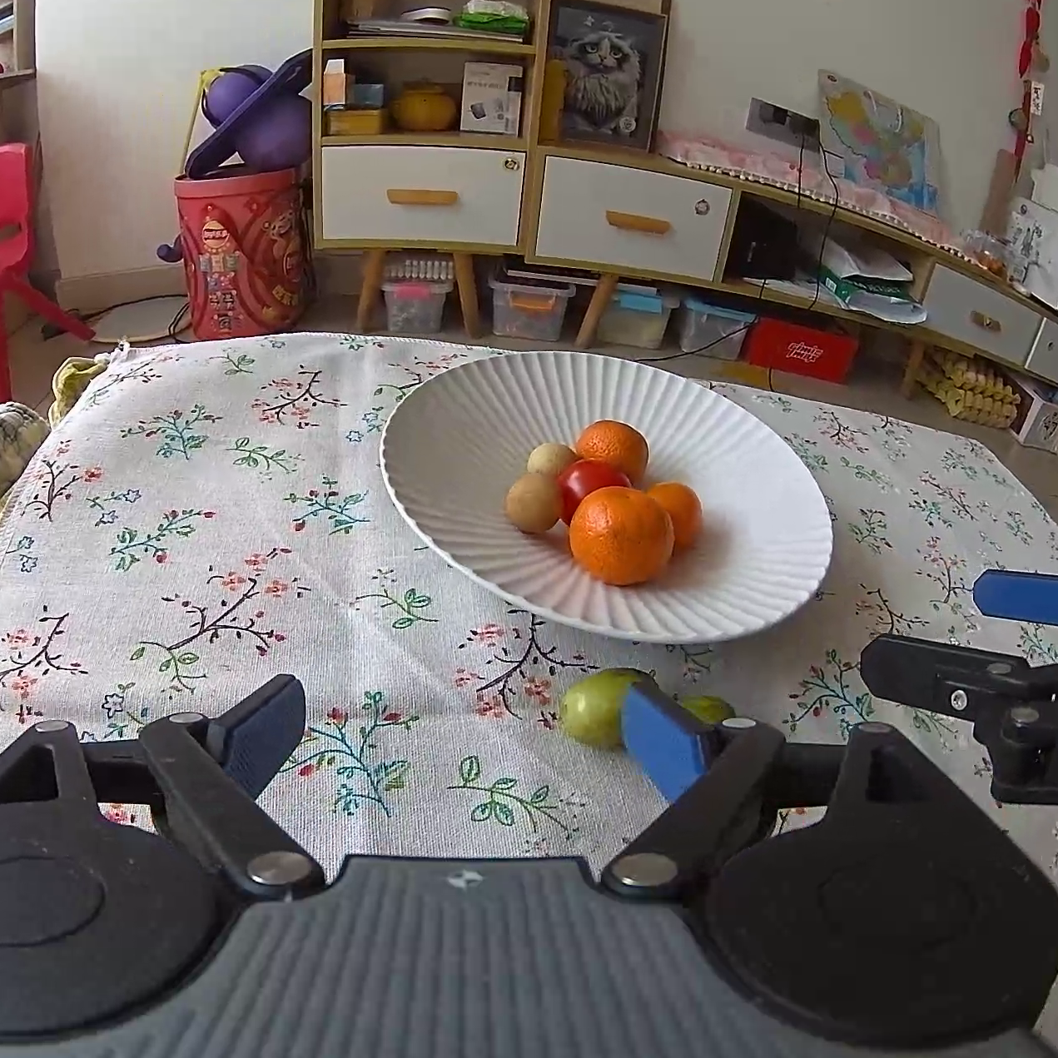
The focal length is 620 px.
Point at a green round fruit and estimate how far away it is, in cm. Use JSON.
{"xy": [591, 706], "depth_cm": 19.9}
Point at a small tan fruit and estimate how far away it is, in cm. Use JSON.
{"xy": [535, 499], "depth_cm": 26.0}
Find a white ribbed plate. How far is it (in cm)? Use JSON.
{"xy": [457, 443], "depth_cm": 29.4}
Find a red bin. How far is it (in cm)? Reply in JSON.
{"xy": [244, 251], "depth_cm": 101.4}
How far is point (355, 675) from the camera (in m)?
0.22
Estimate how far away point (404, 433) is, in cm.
27.5
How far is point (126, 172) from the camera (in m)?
1.09
